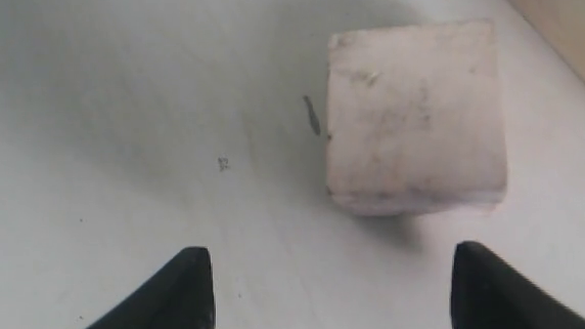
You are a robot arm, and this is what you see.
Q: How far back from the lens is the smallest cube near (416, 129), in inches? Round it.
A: 4
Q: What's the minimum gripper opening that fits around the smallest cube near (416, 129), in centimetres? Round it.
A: 4
